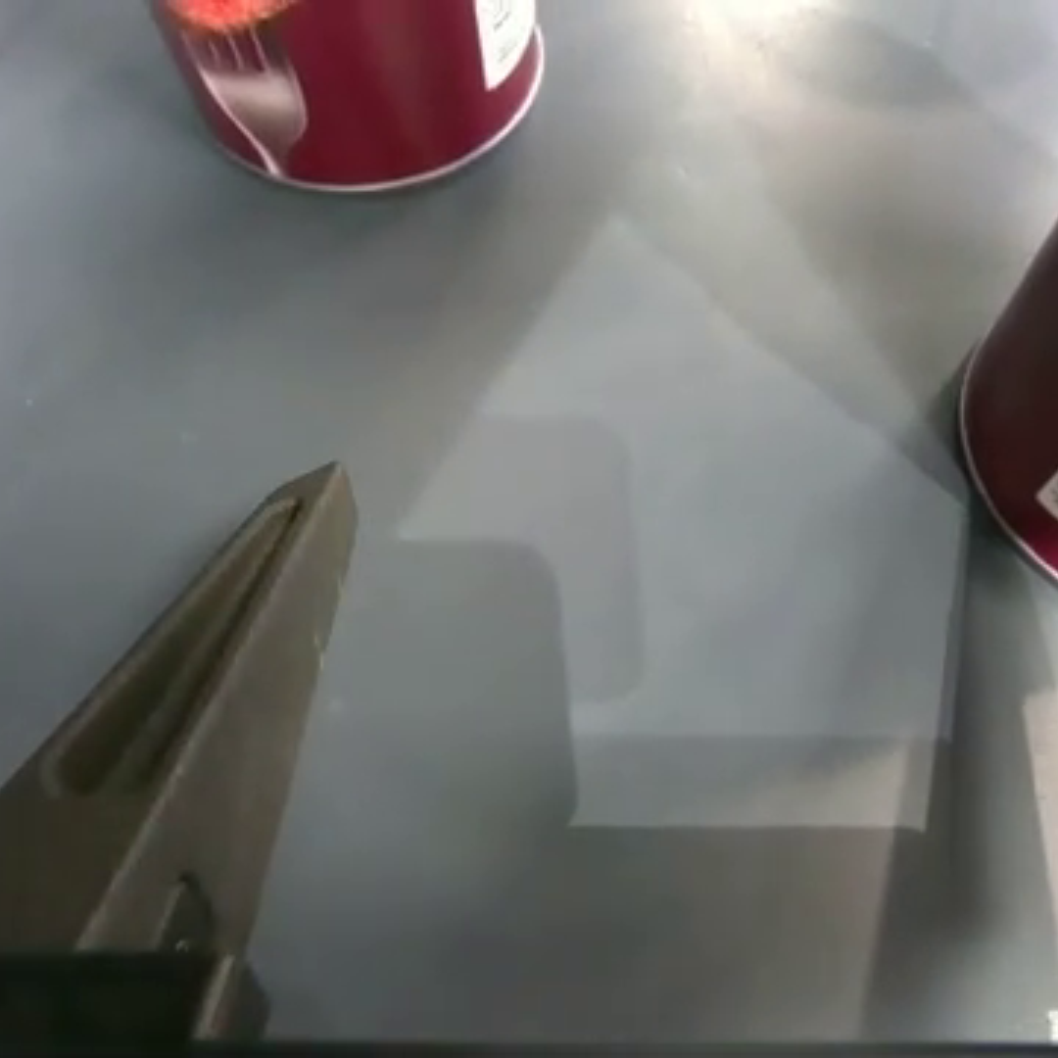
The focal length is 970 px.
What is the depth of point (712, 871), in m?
0.123
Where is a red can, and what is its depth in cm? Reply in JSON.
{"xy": [360, 92], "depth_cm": 15.0}
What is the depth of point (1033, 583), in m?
0.140
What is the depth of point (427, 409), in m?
0.151
